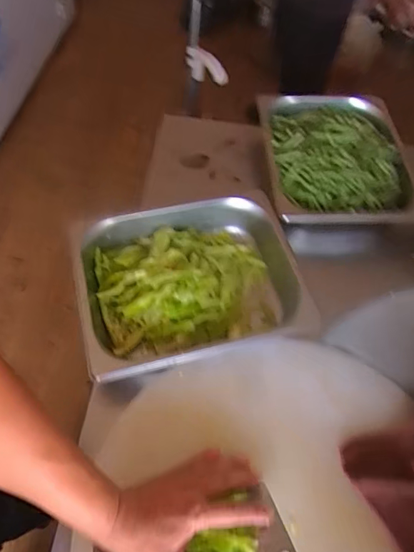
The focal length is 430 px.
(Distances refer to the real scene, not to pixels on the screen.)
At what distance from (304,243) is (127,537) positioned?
0.553 meters

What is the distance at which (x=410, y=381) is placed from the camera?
523 mm

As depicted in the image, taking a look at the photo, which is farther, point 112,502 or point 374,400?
point 374,400

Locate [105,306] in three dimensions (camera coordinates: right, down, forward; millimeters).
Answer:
(-148, 45, 623)

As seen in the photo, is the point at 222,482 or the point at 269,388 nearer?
the point at 222,482

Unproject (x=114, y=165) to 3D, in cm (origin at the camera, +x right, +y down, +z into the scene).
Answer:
(-42.0, -50.2, 194.8)

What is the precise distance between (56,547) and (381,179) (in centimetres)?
71.0

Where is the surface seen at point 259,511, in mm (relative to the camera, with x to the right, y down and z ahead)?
(54, 241, 439)

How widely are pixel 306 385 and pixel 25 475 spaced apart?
0.346 metres

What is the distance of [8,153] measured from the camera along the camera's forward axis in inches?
70.39

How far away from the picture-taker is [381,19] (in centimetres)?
209.8

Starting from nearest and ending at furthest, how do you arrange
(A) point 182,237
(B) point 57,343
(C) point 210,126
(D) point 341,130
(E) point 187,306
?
1. (E) point 187,306
2. (A) point 182,237
3. (D) point 341,130
4. (C) point 210,126
5. (B) point 57,343

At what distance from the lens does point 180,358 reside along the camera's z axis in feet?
1.789

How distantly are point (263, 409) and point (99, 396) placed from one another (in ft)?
0.734

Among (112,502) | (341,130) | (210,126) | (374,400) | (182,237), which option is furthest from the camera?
(210,126)

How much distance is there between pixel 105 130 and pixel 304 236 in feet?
4.828

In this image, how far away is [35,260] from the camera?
156.5cm

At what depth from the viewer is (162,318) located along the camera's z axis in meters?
0.604

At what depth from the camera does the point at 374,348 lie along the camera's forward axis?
53.9 centimetres

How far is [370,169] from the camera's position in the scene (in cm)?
74.3

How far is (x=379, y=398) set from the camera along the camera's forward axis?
0.533m

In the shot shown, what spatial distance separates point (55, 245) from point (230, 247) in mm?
1140

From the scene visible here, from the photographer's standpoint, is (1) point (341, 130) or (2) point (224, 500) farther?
(1) point (341, 130)
